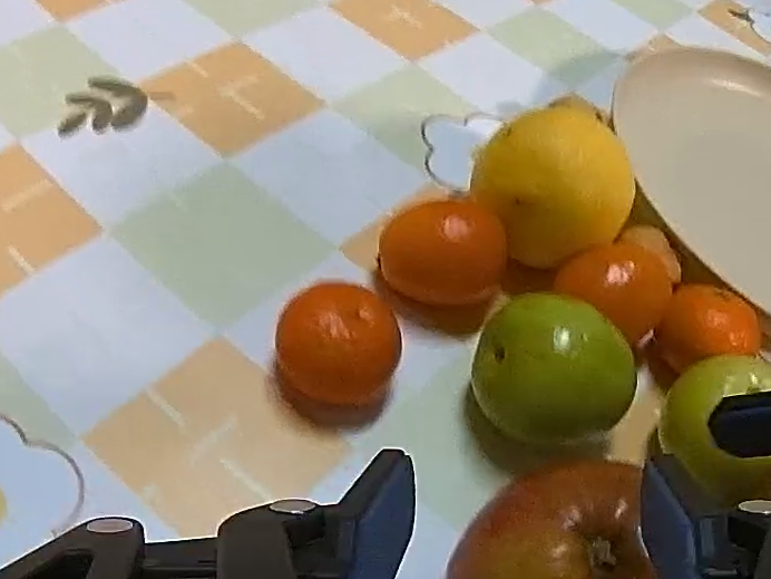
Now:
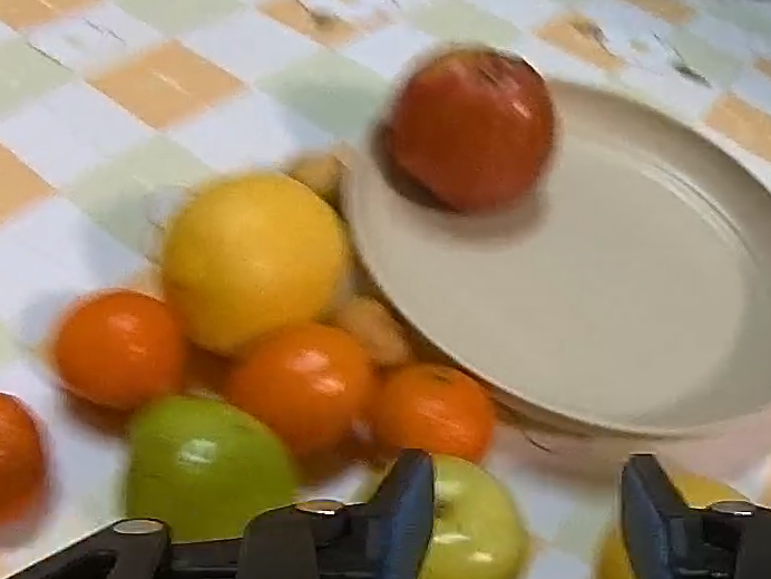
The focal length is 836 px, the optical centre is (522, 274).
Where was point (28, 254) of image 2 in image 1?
[313, 161]
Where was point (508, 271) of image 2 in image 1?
[727, 218]
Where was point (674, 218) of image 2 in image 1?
out of view
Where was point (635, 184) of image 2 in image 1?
out of view
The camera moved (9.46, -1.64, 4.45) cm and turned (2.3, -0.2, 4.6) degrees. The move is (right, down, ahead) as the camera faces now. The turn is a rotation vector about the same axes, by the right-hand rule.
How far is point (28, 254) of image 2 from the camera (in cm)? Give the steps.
Same point in image 1: (313, 161)
Lens distortion: too large to triangulate
Estimated depth ≈ 25.5 cm
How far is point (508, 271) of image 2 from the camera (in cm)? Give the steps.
Same point in image 1: (727, 218)
Lens distortion: small
Without the rotation = (727, 218) rotated by (-2.3, 0.2, -4.6) degrees = (726, 235)
Disparity in x = 726 − 508 = 218 px
Pixels from centre = 726 − 522 = 204 px
Depth = (focal length × move right − pixels from centre × move ahead) / disparity = (836 × 9.46 − 204 × 4.45) / 218 = (7908.56 − 907.8) / 218 = 7000.76 / 218 = 32.1 cm
